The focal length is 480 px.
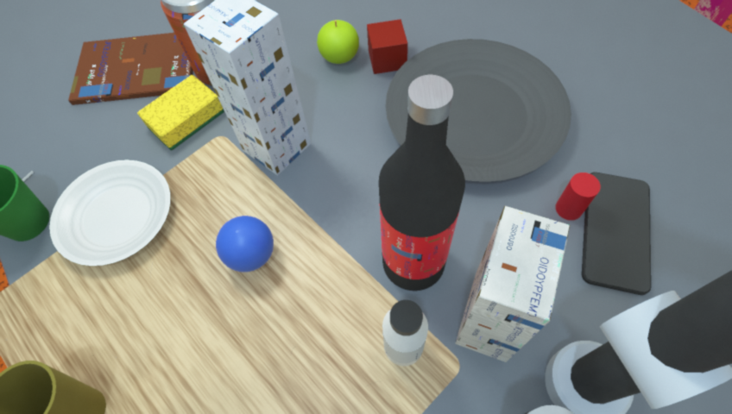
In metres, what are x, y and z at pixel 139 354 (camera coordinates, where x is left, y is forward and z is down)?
(0.258, 0.549, 0.167)

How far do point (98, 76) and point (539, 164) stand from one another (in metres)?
0.667

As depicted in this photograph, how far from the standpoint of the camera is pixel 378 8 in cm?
80.6

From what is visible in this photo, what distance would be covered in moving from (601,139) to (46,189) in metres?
0.765

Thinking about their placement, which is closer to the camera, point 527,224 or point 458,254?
point 527,224

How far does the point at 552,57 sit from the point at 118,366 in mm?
721

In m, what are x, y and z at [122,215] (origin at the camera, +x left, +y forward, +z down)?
(0.320, 0.633, 0.011)

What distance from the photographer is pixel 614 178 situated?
619mm

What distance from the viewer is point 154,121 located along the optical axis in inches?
26.24

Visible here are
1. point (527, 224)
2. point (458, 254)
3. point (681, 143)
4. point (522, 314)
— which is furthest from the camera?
point (681, 143)

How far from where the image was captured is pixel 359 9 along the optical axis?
0.806m

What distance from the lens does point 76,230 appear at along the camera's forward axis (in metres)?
0.620

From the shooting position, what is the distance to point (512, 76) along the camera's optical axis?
2.326ft

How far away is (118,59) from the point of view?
2.503 ft

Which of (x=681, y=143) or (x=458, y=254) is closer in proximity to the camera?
(x=458, y=254)

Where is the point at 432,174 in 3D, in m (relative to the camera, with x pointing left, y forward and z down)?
(-0.052, 0.378, -0.025)

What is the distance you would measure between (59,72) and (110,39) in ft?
0.316

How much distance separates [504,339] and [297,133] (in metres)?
0.361

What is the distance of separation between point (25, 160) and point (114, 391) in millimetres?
377

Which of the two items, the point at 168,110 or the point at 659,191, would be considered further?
the point at 168,110

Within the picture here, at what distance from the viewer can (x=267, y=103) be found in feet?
1.805

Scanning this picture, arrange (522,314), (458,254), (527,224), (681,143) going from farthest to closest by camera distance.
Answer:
(681,143) > (458,254) > (527,224) > (522,314)

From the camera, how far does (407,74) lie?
70.6 cm
